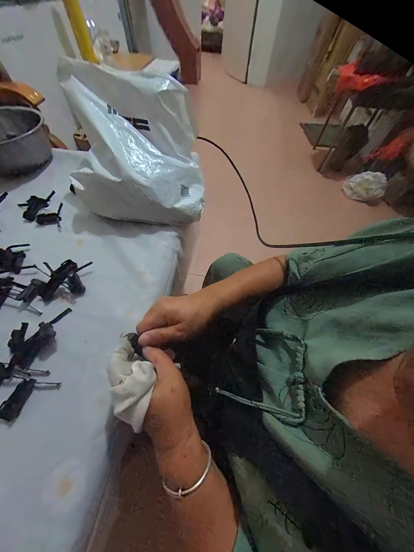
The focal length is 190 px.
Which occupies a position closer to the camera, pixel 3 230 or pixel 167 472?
pixel 167 472

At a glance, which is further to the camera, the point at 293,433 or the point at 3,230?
the point at 3,230

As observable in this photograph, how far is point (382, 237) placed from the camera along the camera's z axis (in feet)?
0.672

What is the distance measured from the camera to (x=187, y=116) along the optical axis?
46.2 cm

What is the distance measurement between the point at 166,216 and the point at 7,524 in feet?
1.587

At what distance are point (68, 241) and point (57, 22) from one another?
5.860 feet

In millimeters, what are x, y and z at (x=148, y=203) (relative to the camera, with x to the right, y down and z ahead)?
(-127, -157, 404)

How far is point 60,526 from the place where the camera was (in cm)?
20.4

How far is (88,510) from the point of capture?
0.212 metres

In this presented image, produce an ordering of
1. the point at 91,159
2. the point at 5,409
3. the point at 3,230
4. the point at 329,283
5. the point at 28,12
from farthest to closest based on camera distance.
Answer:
the point at 28,12, the point at 3,230, the point at 91,159, the point at 5,409, the point at 329,283

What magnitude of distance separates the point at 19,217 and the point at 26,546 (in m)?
0.545

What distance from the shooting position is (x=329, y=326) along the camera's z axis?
0.661 ft

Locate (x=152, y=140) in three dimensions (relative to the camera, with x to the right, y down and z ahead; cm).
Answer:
(-12.5, -31.1, 42.6)

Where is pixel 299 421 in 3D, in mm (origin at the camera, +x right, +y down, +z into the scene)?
(89, 140, 179)

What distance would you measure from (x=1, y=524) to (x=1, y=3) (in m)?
2.002

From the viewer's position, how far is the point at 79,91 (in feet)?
1.226

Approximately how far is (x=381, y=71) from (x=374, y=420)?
273 millimetres

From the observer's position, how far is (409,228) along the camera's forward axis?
0.195m

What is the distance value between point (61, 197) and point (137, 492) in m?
0.586

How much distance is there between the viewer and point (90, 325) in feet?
1.053

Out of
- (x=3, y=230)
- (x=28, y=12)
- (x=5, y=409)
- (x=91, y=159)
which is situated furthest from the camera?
(x=28, y=12)

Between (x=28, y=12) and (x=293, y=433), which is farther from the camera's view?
(x=28, y=12)

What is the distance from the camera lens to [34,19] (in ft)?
3.419
